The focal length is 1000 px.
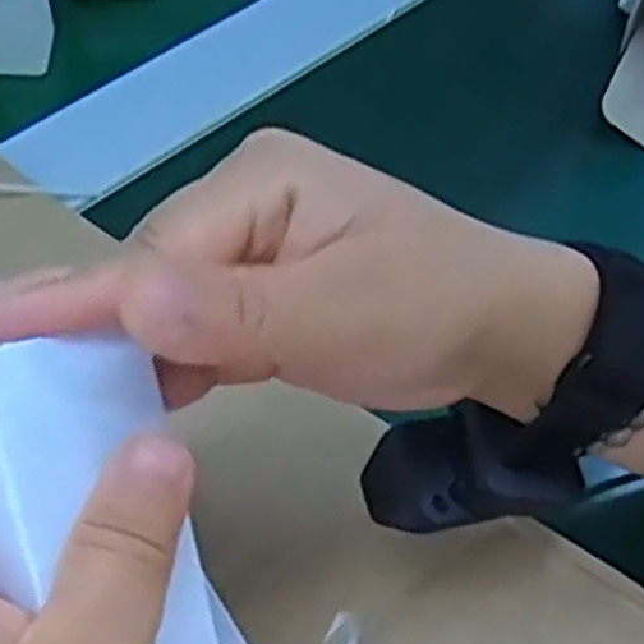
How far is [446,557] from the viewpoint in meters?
0.332

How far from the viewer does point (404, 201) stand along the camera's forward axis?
0.785ft

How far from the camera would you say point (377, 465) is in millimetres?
297

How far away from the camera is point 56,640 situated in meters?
0.176

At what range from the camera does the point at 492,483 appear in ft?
0.921

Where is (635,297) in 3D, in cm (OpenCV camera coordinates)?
(8.0, -0.6, 25.2)

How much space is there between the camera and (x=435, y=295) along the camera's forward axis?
23.1 cm

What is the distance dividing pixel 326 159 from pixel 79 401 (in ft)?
0.265

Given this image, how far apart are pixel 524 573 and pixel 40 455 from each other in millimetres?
191

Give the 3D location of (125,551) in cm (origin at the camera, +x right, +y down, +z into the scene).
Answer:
(-3.7, 4.4, 19.1)

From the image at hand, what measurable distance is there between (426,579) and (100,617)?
171mm

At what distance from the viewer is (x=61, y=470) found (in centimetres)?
19.7

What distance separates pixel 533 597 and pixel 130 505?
178 millimetres

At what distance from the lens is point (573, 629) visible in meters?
0.320

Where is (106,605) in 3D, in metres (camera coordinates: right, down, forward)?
(-0.040, 0.052, 0.183)

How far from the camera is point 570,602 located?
0.323m
